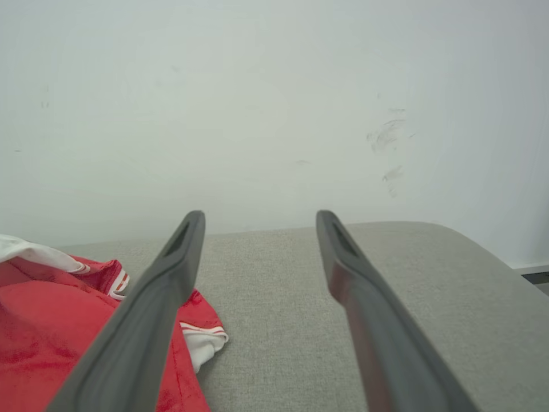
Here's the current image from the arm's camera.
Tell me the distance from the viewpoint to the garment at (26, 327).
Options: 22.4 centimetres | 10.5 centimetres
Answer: 22.4 centimetres
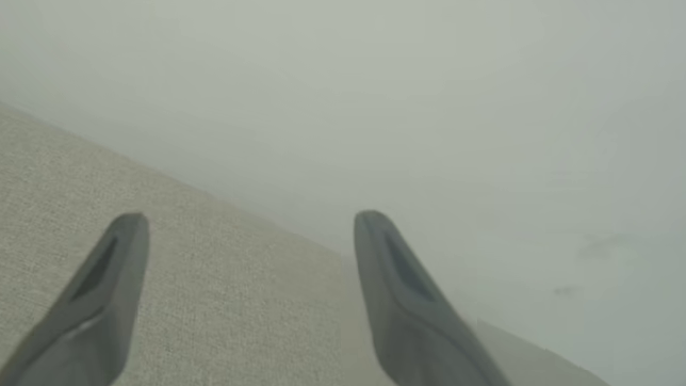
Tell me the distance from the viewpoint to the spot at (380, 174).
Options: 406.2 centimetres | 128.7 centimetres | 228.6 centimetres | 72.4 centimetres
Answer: 72.4 centimetres
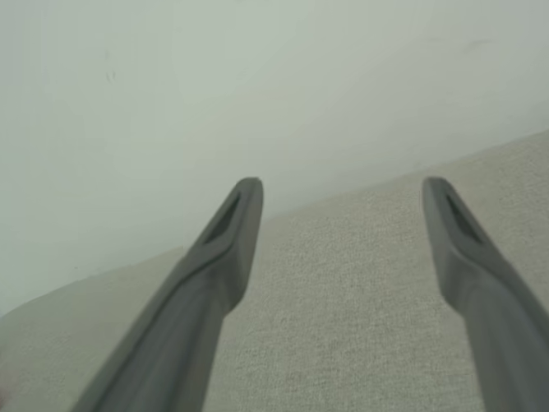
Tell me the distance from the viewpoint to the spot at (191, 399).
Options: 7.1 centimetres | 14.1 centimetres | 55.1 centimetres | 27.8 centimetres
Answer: 7.1 centimetres
